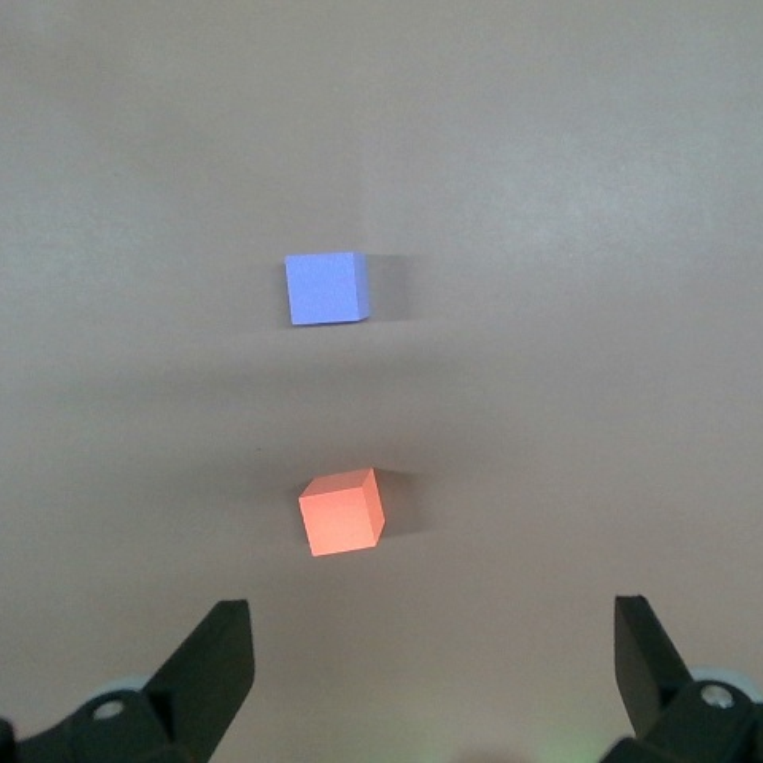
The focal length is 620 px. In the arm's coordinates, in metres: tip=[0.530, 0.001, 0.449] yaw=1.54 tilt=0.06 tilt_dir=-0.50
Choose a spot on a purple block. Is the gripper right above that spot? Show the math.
Purple block: pixel (326, 288)
Where the gripper would land: (471, 368)
Gap right in the image: about -0.123 m
Gap up in the image: about 0.080 m
Image right, in the arm's axes = (cos(yaw), sin(yaw)) = (cos(1.54), sin(1.54)) = (0.031, 1.000)
Image up, in the arm's axes = (-sin(yaw), cos(yaw)) = (-1.000, 0.031)
Move = gap right * image right + gap up * image up = -0.123 * (0.031, 1.000) + 0.080 * (-1.000, 0.031) = (-0.084, -0.121) m
New position = tip + move = (0.530, 0.001) + (-0.084, -0.121) = (0.446, -0.120) m
Distance to move = sqrt((-0.084)^2 + (-0.121)^2) = 0.147 m
Lined up (within 0.02 m)? 0.147 >= 0.02, so no
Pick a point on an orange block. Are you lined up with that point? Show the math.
Orange block: pixel (342, 512)
Where the gripper would land: (471, 368)
Gap right in the image: about -0.120 m
Gap up in the image: about -0.127 m
Image right, in the arm's axes = (cos(yaw), sin(yaw)) = (cos(1.54), sin(1.54)) = (0.031, 1.000)
Image up, in the arm's axes = (-sin(yaw), cos(yaw)) = (-1.000, 0.031)
Move = gap right * image right + gap up * image up = -0.120 * (0.031, 1.000) + (-0.127) * (-1.000, 0.031) = (0.123, -0.124) m
New position = tip + move = (0.530, 0.001) + (0.123, -0.124) = (0.653, -0.123) m
Distance to move = sqrt(0.123^2 + (-0.124)^2) = 0.175 m
Lined up (within 0.02 m)? 0.175 >= 0.02, so no
